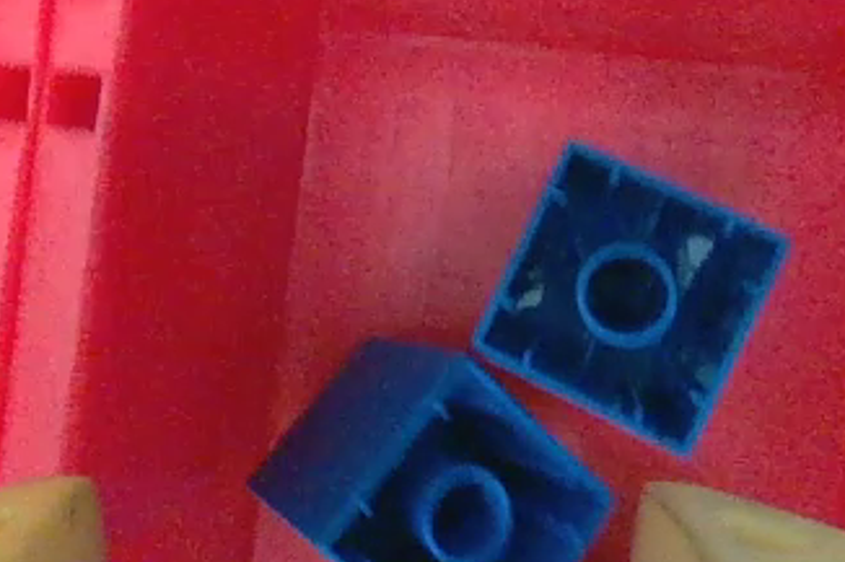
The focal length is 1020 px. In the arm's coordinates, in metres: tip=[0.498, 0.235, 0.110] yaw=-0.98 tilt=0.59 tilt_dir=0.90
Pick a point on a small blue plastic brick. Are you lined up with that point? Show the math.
Small blue plastic brick: pixel (416, 470)
Where the gripper would land: (439, 438)
Offset right in the picture ~ -0.004 m
Offset up in the picture ~ -0.004 m
Picture right, in the arm's axes = (cos(yaw), sin(yaw)) = (cos(-0.98), sin(-0.98)) = (0.557, -0.830)
Picture up, in the arm's axes = (-sin(yaw), cos(yaw)) = (0.830, 0.557)
Move = offset right * picture right + offset up * picture up = -0.004 * (0.557, -0.830) + (-0.004) * (0.830, 0.557) = (-0.006, 0.001) m
Goal = tip + move = (0.498, 0.235) + (-0.006, 0.001) = (0.492, 0.236) m
Distance to move = sqrt((-0.006)**2 + 0.001**2) = 0.006 m
Lined up (within 0.02 m)? 0.006 < 0.02, so yes
